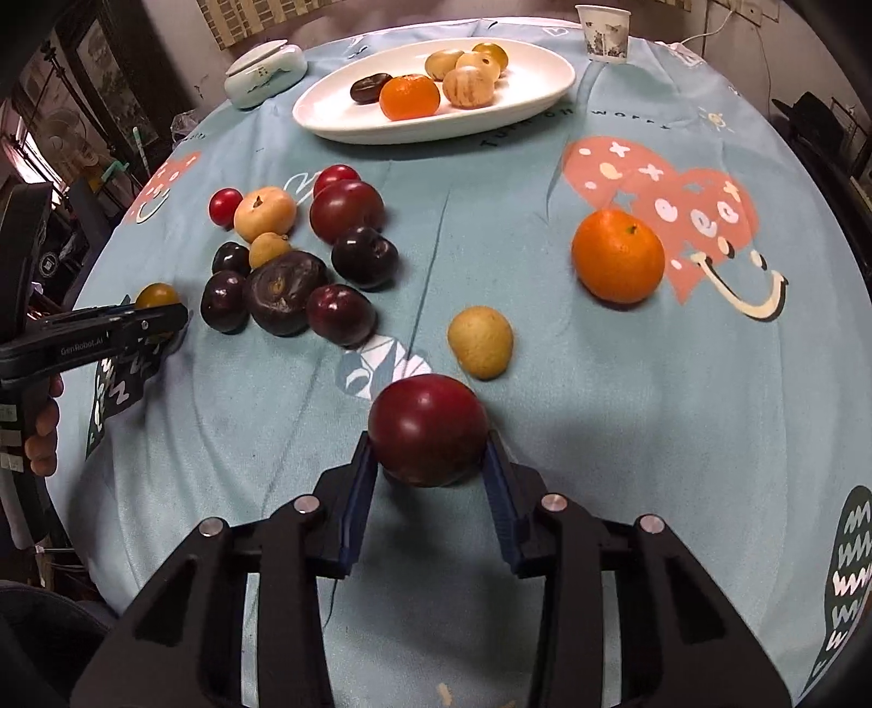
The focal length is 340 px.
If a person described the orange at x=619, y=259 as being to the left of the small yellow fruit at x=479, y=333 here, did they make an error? Yes.
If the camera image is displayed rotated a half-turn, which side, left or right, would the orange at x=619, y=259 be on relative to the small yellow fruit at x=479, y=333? Left.
